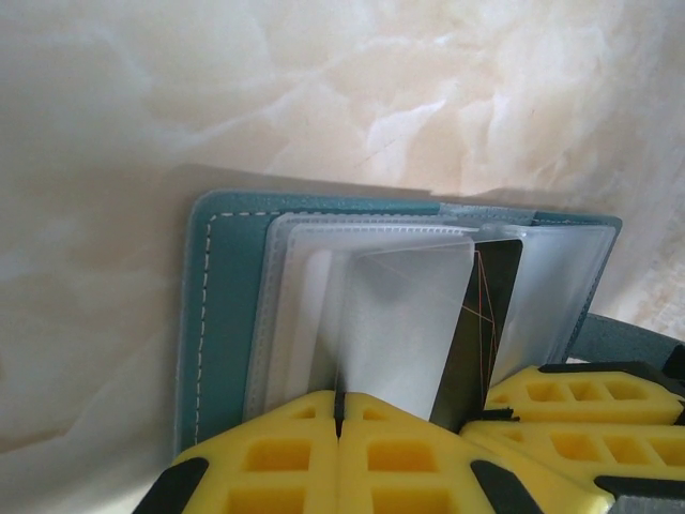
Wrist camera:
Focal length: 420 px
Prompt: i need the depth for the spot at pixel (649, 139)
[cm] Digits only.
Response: 15.8

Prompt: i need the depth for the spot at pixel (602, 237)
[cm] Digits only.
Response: 14.9

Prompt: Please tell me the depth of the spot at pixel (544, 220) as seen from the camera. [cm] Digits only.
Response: 13.1

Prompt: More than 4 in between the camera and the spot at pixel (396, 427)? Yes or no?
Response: no

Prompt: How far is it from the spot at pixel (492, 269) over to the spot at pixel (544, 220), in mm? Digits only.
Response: 38

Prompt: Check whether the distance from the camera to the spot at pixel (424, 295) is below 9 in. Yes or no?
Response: yes

